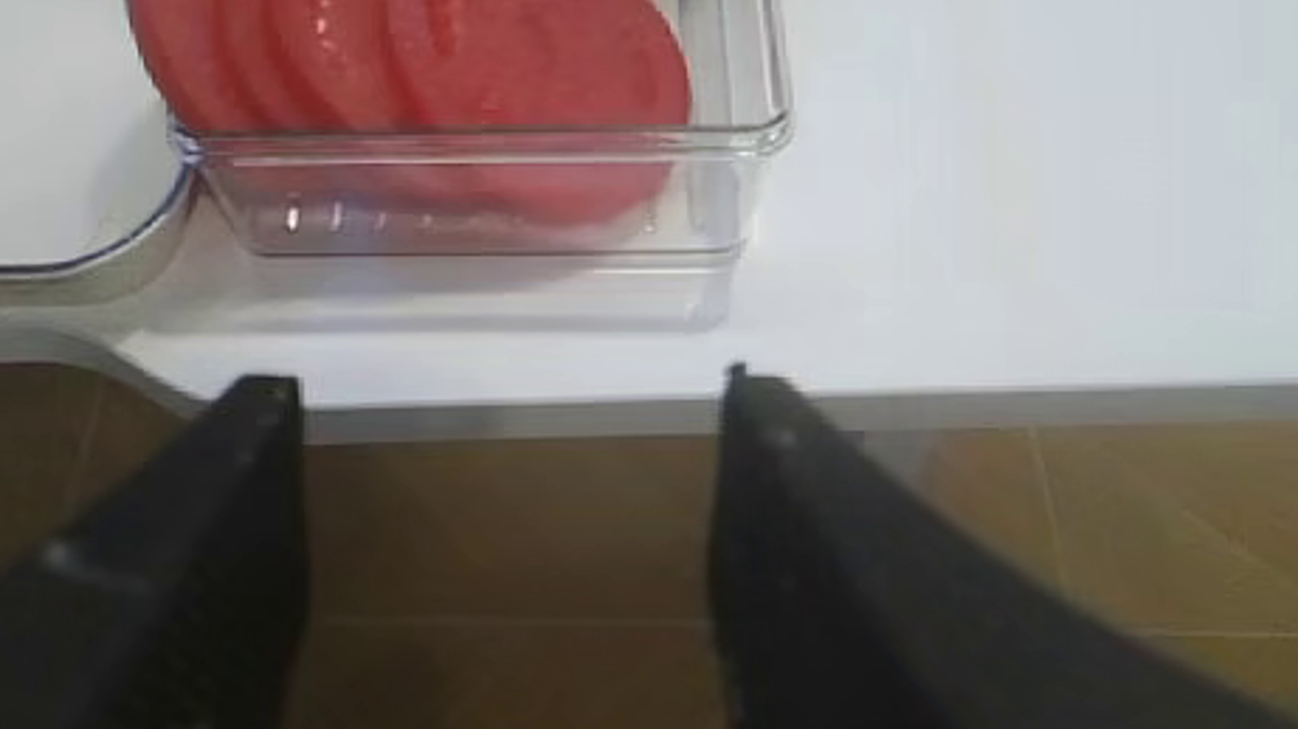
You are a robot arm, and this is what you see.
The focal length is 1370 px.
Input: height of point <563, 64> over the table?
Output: 26 mm
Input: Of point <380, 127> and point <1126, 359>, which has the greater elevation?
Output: point <380, 127>
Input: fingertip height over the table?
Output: 157 mm
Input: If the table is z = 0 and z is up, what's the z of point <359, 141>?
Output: 45 mm
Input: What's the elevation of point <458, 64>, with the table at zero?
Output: 38 mm
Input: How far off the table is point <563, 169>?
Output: 28 mm
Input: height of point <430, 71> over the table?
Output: 41 mm
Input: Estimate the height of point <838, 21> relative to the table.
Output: 0 mm
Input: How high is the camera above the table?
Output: 270 mm
